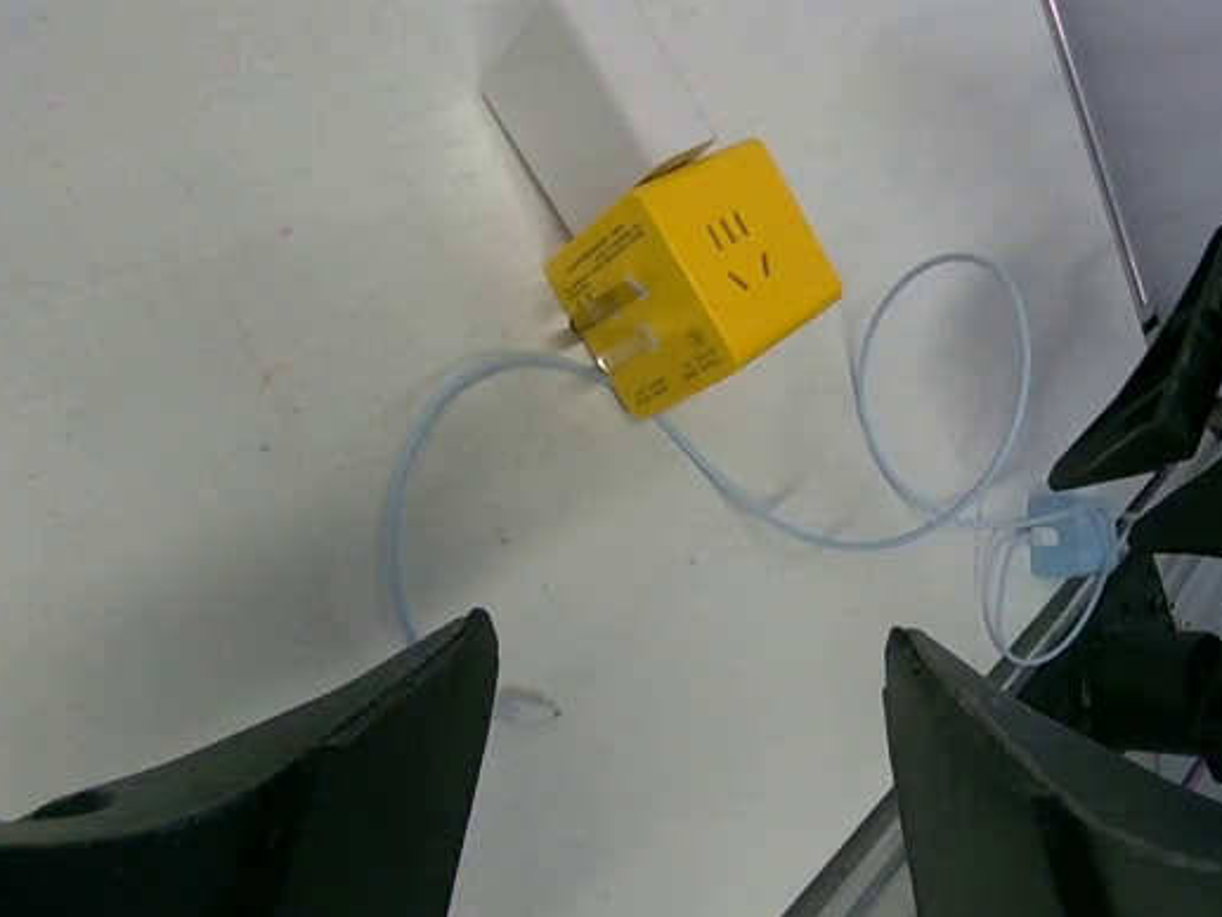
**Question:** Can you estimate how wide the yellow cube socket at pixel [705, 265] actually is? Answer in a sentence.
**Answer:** The real-world width of the yellow cube socket at pixel [705, 265] is close to 0.080 m.

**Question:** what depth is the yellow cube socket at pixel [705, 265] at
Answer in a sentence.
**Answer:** Relative to the camera, the yellow cube socket at pixel [705, 265] sits at a depth of 0.268 m.

